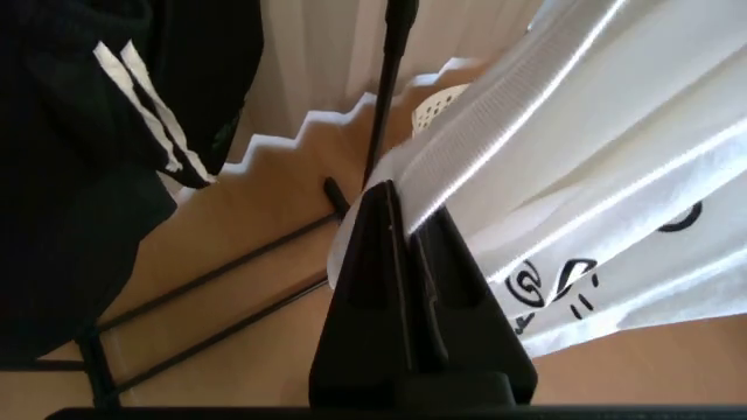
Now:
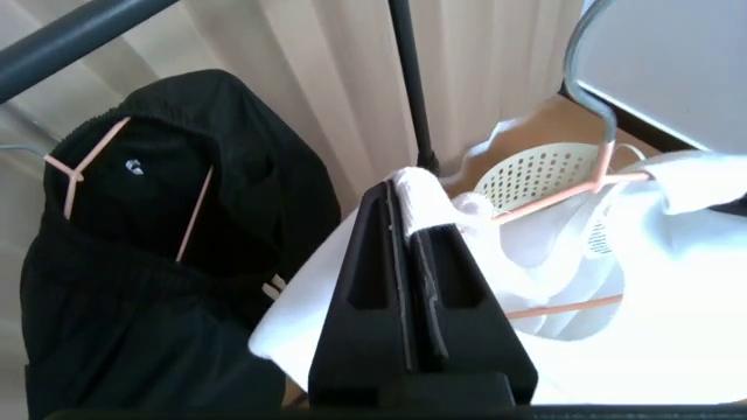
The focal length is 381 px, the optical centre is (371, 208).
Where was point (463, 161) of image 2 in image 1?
[406, 87]
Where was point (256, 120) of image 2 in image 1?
out of view
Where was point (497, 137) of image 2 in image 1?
[448, 72]
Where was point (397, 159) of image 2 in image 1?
[338, 50]
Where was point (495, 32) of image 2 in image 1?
out of view
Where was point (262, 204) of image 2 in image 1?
out of view
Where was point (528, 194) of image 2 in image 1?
hidden
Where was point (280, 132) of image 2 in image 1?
out of view
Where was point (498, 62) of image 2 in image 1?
out of view
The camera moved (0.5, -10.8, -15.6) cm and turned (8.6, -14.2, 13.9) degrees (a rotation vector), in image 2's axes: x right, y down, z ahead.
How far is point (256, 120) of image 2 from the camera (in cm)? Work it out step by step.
Match in image 1: out of view, so can't triangulate
Depth ≈ 51.0 cm
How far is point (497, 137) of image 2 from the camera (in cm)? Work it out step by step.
Match in image 1: (448, 72)
Lens distortion: small
Corrected for the turn = (448, 72) rotated by (-8.6, 14.2, -13.9) degrees = (516, 100)
Parallax in y = 100 - 137 = -37 px
Pixels from centre = 100 - 208 = -108 px
Depth = (focal length × move down - pixels from centre × move ahead) / parallax = (381 × (-10.8) - (-108) × (-15.6)) / (-37) = (-4114.8 - 1684.8) / (-37) = -5799.6 / (-37) = 156.7 cm
